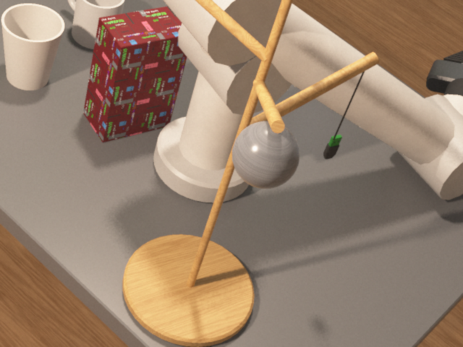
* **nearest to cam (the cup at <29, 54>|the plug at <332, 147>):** The plug
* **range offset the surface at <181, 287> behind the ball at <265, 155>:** 31.4 cm
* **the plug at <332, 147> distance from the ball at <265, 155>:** 26.7 cm
